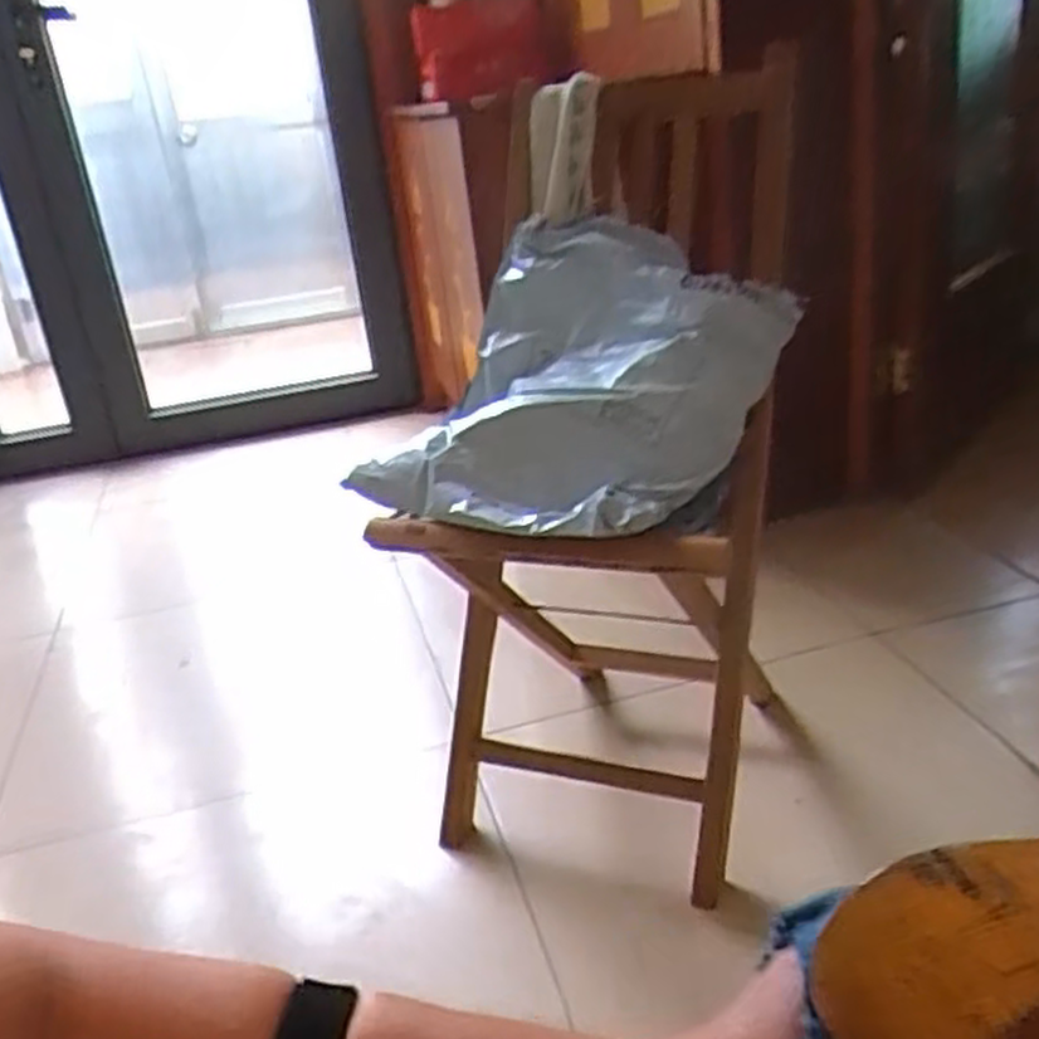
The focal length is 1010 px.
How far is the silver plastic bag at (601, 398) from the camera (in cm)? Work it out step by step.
Endpoints: (654, 230), (501, 533)
Physical size ≈ 35.1 cm
Apparent size = √((654 − 501)² + (533 − 230)²) = 339 px
Depth = focal length × physical size / apparent size = 1010 × 35.1 / 339 = 104.6 cm
